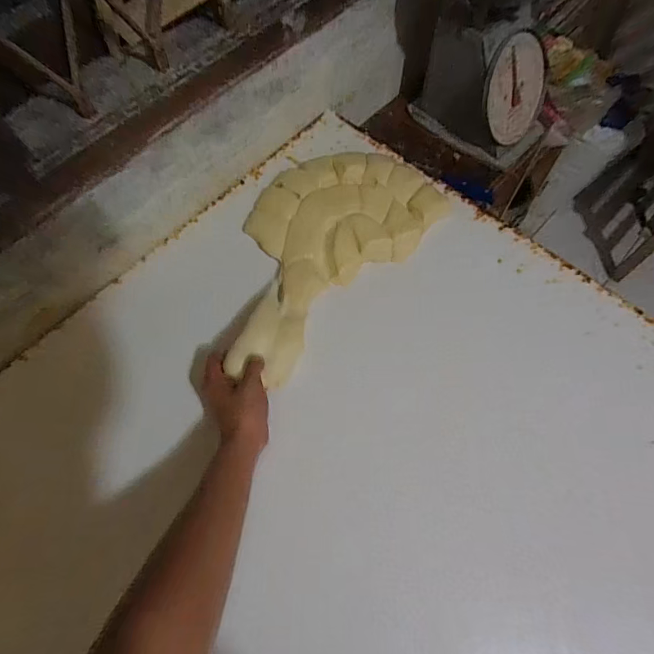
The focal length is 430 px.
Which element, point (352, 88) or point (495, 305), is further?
point (352, 88)

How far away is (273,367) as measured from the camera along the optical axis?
0.564 m

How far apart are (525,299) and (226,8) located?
1.858 ft

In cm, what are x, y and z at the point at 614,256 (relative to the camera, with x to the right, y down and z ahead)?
(104.4, -25.5, 156.4)

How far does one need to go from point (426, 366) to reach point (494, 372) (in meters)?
0.097

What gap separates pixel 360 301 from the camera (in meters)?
0.646

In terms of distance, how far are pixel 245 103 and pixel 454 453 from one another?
0.589m

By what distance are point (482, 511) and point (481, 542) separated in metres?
0.036

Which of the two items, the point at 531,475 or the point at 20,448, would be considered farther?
the point at 20,448

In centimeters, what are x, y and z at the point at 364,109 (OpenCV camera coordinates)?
(7.8, -45.5, 90.0)

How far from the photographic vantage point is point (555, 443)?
591 millimetres

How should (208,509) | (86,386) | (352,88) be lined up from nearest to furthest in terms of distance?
(208,509)
(86,386)
(352,88)

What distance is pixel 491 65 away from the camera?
29.15 inches

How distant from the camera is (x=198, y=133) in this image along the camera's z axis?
0.610 m

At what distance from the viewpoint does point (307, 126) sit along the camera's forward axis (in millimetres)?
785

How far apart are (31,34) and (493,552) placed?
0.818 metres

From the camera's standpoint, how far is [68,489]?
0.675 metres

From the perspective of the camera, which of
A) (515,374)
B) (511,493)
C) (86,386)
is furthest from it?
(86,386)

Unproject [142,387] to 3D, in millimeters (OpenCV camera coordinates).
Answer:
(-314, 103, 730)

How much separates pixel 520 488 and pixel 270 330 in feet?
1.275

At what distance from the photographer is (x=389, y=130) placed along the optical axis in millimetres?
943

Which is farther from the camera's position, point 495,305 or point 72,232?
point 495,305

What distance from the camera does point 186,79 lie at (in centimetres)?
55.1
